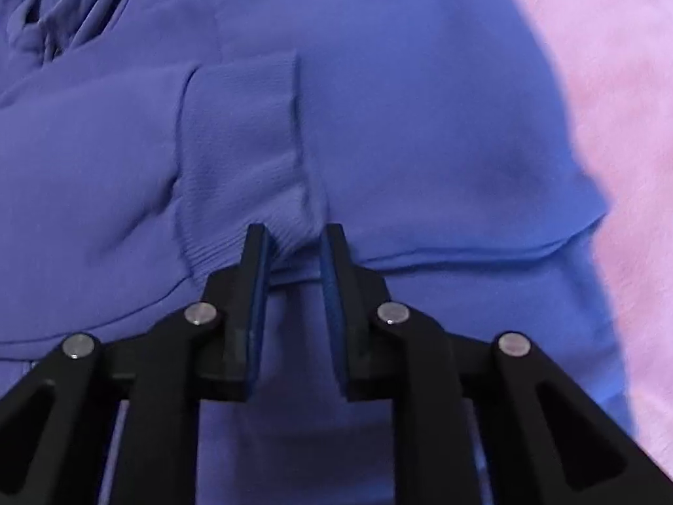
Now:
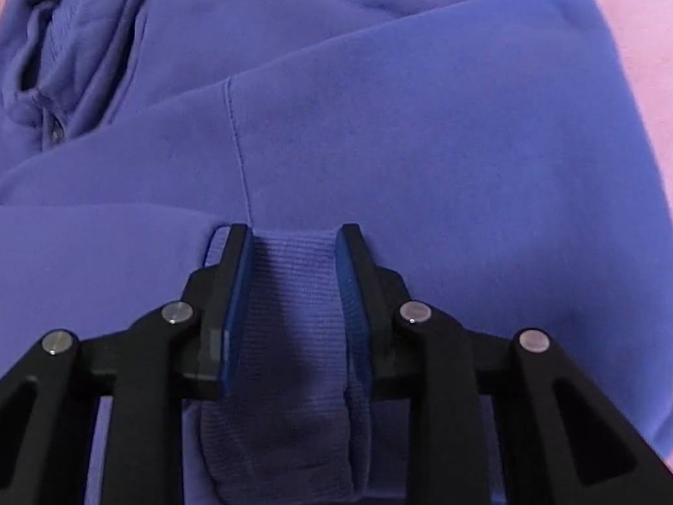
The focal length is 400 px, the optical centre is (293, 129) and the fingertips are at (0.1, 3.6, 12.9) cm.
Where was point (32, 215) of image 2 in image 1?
[37, 104]
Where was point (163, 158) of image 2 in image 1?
[155, 40]
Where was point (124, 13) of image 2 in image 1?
out of view
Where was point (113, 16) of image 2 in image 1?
out of view
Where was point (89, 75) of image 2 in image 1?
[92, 1]
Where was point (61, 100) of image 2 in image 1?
[66, 23]
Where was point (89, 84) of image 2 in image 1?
[92, 7]
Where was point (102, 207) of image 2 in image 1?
[102, 79]
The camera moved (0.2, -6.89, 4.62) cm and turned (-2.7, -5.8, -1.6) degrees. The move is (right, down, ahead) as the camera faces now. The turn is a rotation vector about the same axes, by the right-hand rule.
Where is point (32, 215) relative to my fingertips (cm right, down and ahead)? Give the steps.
Match in image 1: (37, 104)
Lens distortion: too large to triangulate
Depth by eye ≈ 15.8 cm
Right of the camera ≈ -12.5 cm
Down from the camera ≈ 4.1 cm
Offset = (right, down, depth) − fingertips = (-12.5, 4.1, 15.8) − (0.1, 3.6, 12.9) = (-12.6, 0.5, 2.9) cm
Would the fingertips close on that exact spot? no
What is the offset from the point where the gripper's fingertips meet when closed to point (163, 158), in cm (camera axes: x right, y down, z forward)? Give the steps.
Match in image 1: (155, 40)
Lens distortion: small
With the camera's turn undone = (155, 40) rotated by (2.7, 5.8, 1.6) degrees = (200, 20)
Shift in y = 20 − 158 = -138 px
Pixels from centre = 20 − 129 = -109 px
Depth = (focal length × move down − pixels from centre × move ahead) / shift = (400 × (-6.89) − (-109) × 4.62) / (-138) = (-2756 − (-503.58)) / (-138) = -2252.42 / (-138) = 16.3 cm
Right of the camera ≈ -5.5 cm
Down from the camera ≈ 1.2 cm
Offset = (right, down, depth) − fingertips = (-5.5, 1.2, 16.3) − (0.1, 3.6, 12.9) = (-5.6, -2.4, 3.4) cm
Would the fingertips close on that exact spot? no
